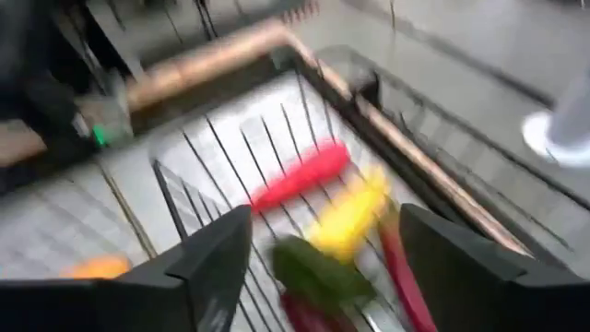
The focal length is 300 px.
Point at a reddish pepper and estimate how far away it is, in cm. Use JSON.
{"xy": [324, 160], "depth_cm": 35.1}
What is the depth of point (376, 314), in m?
0.272
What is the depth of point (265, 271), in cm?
31.5
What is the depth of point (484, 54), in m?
1.839
